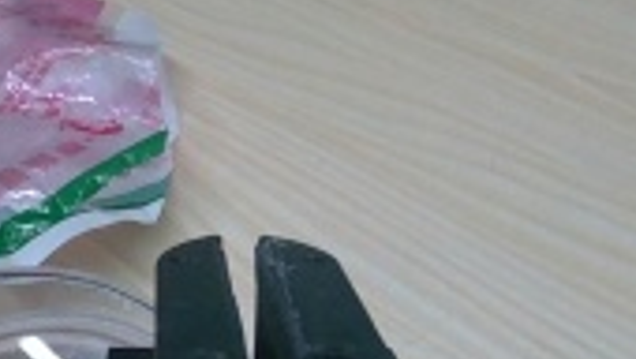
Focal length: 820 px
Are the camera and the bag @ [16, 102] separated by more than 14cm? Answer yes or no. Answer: yes
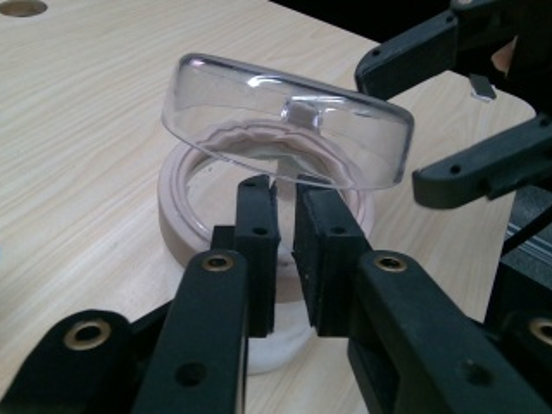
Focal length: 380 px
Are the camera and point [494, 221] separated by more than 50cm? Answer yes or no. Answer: no
